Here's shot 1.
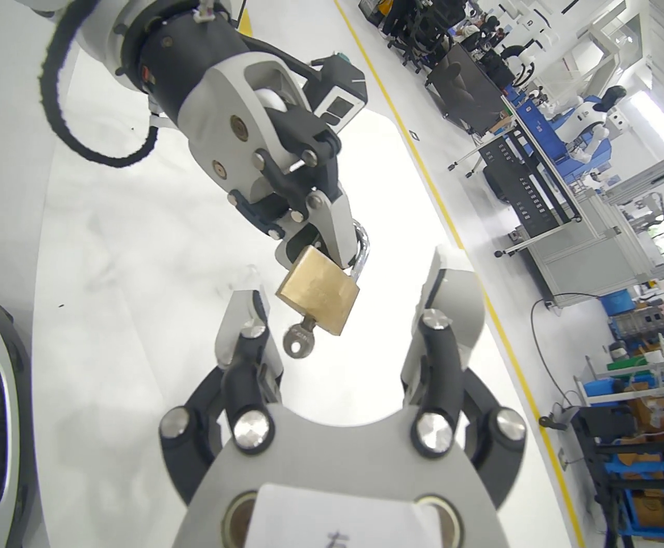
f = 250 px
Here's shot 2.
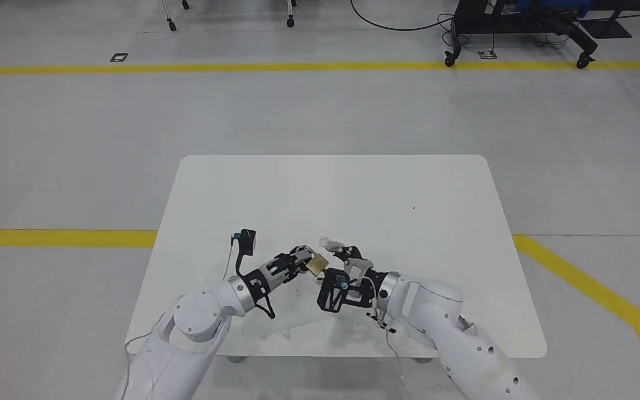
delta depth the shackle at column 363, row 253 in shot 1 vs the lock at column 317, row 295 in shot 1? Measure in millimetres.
approximately 37 millimeters

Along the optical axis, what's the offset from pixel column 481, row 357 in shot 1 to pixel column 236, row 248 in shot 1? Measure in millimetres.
approximately -154 millimeters

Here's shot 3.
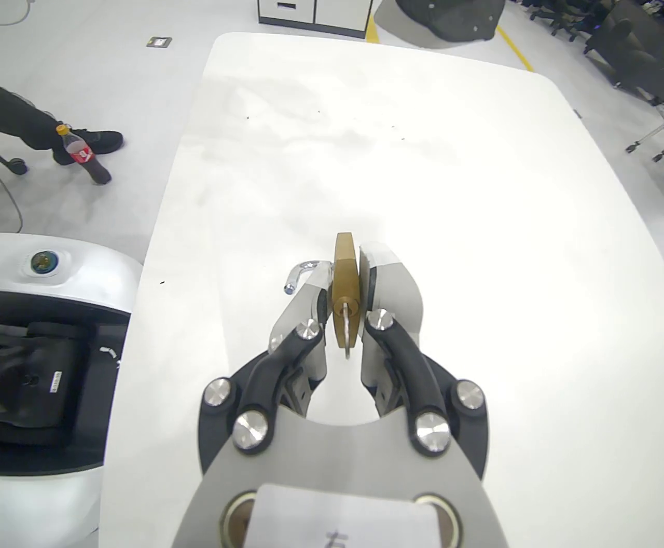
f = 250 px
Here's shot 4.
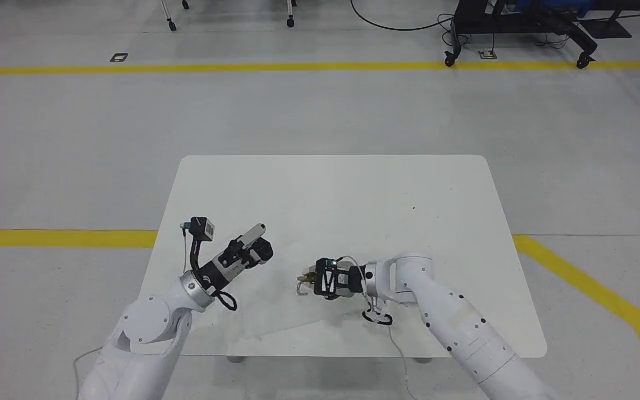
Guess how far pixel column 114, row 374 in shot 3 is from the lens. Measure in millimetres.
approximately 492 millimeters

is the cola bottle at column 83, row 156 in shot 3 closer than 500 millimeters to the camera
no

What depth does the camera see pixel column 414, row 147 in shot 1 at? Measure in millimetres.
approximately 2257 millimeters

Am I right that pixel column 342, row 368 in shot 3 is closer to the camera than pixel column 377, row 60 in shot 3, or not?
yes

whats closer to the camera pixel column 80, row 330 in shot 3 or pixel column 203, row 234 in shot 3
pixel column 203, row 234 in shot 3

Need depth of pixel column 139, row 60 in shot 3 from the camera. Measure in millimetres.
approximately 1251 millimeters

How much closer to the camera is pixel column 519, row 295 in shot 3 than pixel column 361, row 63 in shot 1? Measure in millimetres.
2241 millimeters

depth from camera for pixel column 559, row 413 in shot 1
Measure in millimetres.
approximately 1610 millimeters

